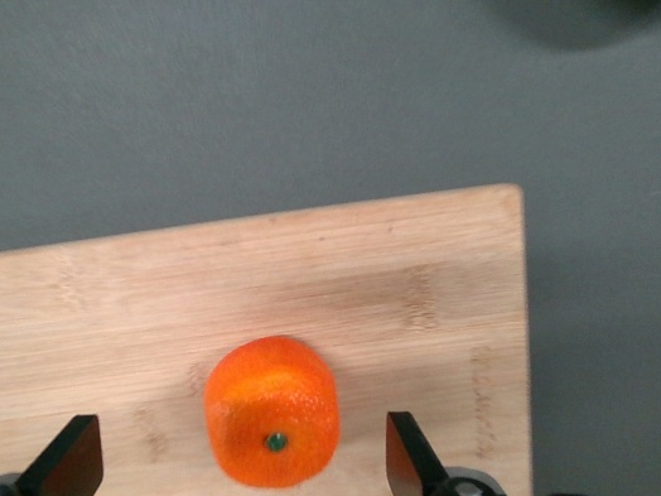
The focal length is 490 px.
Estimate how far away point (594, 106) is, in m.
0.255
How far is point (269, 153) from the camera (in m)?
0.258
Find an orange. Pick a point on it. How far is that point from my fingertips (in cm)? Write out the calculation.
Where the fingertips would meet: at (245, 445), depth ~ 16.4 cm
Orange: at (270, 393), depth ~ 21.6 cm
Forward = object depth - fingertip depth = 21.6 - 16.4 = 5.2 cm
Right of the fingertips ~ 0.8 cm
Down from the fingertips ~ -0.4 cm
Total distance = sqrt(forward**2 + right**2 + down**2) = sqrt(5.2**2 + 0.8**2 + (-0.4)**2) = 5.3 cm
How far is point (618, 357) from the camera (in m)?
0.281
